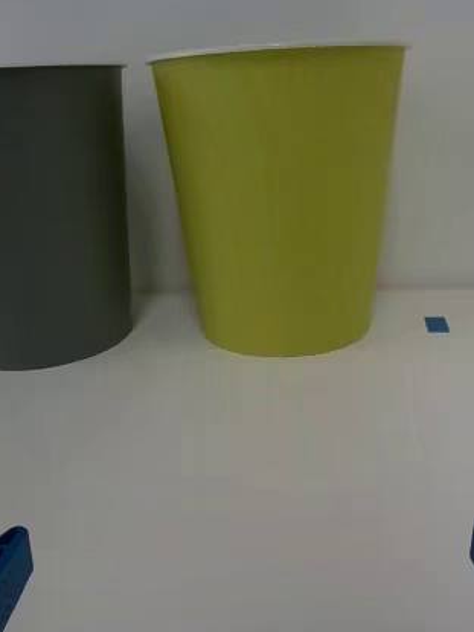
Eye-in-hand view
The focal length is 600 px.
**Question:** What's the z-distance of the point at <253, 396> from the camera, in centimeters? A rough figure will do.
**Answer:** 44 cm

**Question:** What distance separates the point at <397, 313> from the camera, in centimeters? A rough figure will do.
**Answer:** 58 cm

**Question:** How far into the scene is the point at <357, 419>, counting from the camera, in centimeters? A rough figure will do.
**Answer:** 40 cm

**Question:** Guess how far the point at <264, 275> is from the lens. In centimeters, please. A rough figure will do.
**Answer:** 47 cm

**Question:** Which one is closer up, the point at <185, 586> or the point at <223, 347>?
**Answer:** The point at <185, 586>

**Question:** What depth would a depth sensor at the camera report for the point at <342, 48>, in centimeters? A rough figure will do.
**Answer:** 40 cm

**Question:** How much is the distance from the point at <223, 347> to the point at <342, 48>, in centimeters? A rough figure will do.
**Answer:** 25 cm

